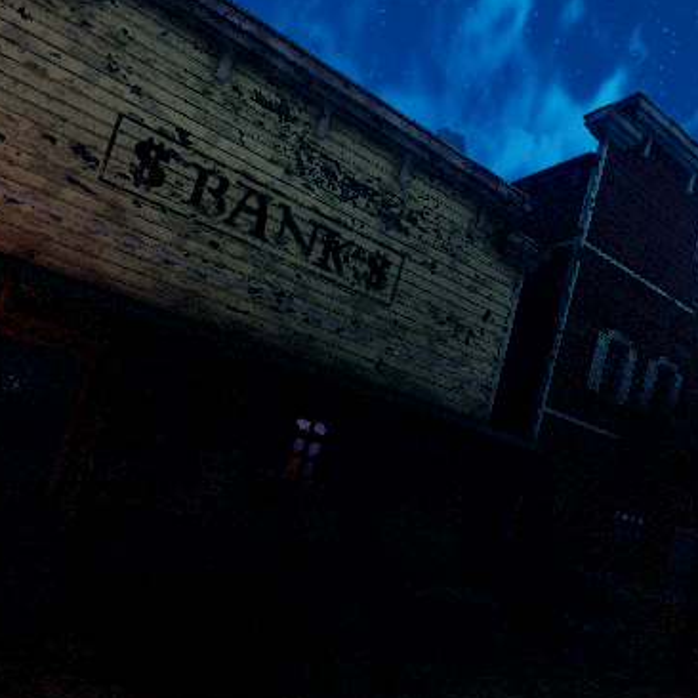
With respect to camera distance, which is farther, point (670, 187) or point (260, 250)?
point (670, 187)

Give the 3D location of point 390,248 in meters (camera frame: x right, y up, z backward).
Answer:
(0.83, 1.80, -11.55)

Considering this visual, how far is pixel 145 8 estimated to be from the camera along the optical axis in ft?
32.6

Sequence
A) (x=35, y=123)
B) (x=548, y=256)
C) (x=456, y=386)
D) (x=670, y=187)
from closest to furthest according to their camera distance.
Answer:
(x=35, y=123), (x=456, y=386), (x=548, y=256), (x=670, y=187)

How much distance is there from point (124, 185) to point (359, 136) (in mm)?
4061

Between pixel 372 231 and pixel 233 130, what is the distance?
2.76 m

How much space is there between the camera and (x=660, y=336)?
1511 cm

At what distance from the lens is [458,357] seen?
12.1m

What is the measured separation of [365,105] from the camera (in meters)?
11.1

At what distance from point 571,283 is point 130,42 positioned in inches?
372

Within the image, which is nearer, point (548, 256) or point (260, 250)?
point (260, 250)

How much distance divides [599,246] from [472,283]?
13.4ft

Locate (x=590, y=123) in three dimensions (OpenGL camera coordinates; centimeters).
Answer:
(577, 530, -1448)

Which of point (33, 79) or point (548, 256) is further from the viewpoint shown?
point (548, 256)

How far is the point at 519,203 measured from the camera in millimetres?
12555

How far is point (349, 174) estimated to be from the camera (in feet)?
36.9

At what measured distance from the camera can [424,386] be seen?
11.7 metres

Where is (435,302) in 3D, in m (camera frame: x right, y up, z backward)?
(1.75, 0.88, -11.95)

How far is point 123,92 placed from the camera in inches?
383

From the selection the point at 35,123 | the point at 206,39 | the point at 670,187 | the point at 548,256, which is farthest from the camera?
the point at 670,187

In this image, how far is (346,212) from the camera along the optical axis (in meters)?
11.2

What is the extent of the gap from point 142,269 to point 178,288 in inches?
21.8

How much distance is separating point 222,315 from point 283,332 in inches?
40.4
